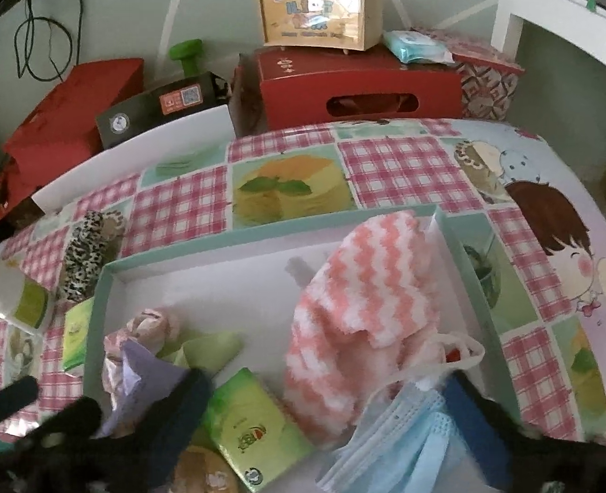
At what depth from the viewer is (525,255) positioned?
207mm

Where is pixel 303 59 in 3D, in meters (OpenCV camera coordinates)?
(-0.005, -0.323, 0.416)

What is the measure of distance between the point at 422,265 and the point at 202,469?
0.608ft

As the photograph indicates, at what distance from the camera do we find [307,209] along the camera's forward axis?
25.8 cm

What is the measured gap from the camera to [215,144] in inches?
14.74

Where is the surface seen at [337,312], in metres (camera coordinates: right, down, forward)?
(0.017, 0.033, 0.141)

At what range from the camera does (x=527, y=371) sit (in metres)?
0.149

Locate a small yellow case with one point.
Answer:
(319, 14)

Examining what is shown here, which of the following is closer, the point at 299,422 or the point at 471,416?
the point at 471,416

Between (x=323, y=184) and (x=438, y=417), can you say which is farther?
(x=323, y=184)

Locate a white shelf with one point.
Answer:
[599, 46]

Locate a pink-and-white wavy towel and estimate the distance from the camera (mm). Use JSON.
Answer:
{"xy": [365, 303], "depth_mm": 138}

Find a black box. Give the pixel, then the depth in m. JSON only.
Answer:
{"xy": [160, 107], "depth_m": 0.330}

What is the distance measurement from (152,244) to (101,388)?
144mm

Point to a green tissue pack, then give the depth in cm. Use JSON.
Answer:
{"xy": [258, 429], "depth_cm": 13.1}

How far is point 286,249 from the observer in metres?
0.230

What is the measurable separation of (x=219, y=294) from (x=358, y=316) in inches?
4.76

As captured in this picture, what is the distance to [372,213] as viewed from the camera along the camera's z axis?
0.210 m

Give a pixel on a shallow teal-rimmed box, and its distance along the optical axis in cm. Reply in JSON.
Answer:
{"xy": [272, 234], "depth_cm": 21.7}

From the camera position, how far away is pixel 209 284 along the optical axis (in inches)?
8.68

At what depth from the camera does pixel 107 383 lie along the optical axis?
15.4 centimetres

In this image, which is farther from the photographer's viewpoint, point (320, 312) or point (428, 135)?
point (428, 135)

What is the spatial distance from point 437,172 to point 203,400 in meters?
0.288
